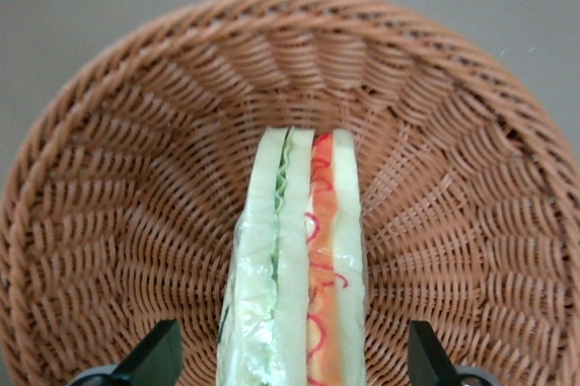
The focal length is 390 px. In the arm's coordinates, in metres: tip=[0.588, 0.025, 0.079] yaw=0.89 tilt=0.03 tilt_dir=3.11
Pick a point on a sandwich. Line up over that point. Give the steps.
Sandwich: at (294, 288)
Spot straight below the gripper: (298, 327)
Error right in the image ≈ 0.001 m
Error up in the image ≈ 0.023 m
Image right, in the arm's axes = (cos(yaw), sin(yaw)) = (cos(0.89), sin(0.89)) = (0.629, 0.777)
Image up, in the arm's axes = (-sin(yaw), cos(yaw)) = (-0.777, 0.629)
Move = error right × image right + error up × image up = 0.001 × (0.629, 0.777) + 0.023 × (-0.777, 0.629) = (-0.017, 0.015) m
New position = tip + move = (0.588, 0.025) + (-0.017, 0.015) = (0.571, 0.040) m
Distance to move = √((-0.017)² + 0.015²) = 0.023 m
Lined up before the move (within 0.02 m)? 0.023 ≥ 0.02, so no
